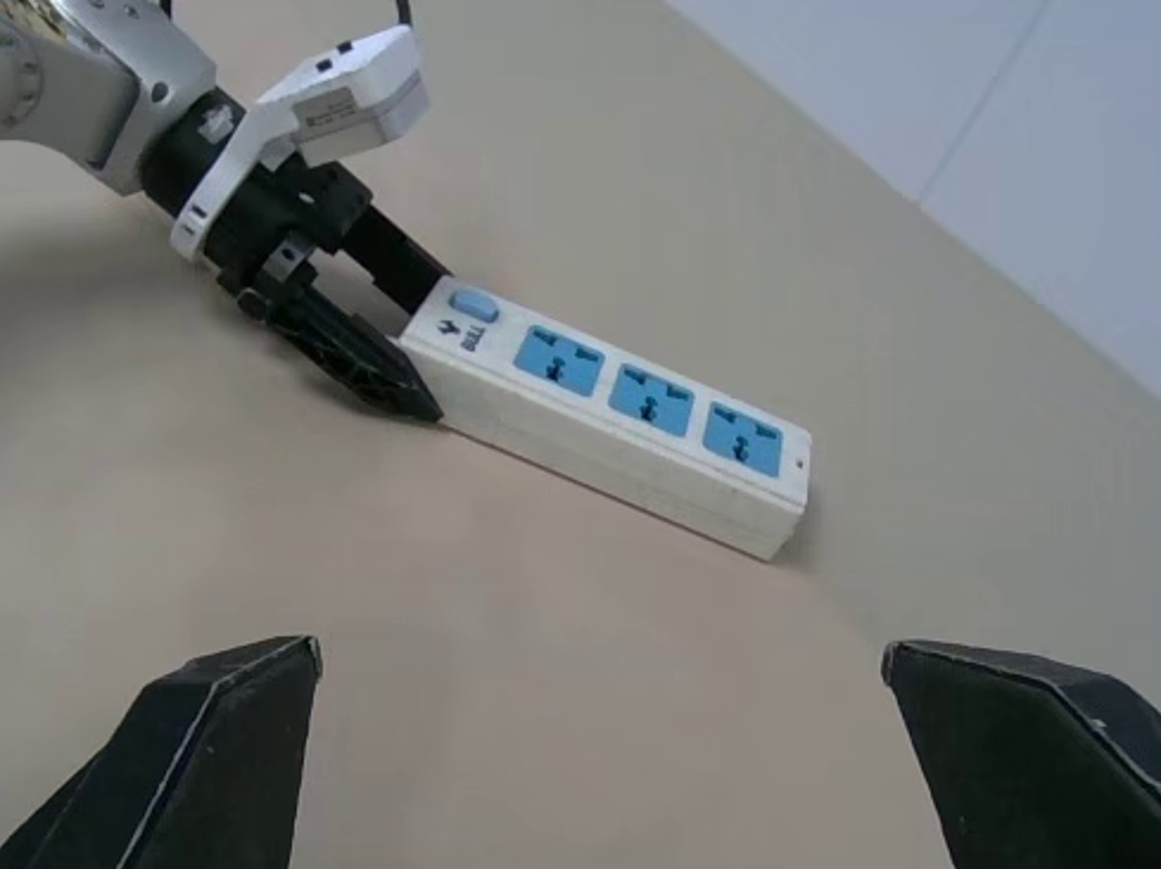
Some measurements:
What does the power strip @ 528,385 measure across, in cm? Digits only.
5.9

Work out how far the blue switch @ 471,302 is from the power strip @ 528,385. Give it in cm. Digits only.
5.0

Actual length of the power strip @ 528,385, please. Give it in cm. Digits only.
17.4

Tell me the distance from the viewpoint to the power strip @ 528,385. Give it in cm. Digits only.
37.3

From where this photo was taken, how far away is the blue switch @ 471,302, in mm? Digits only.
394

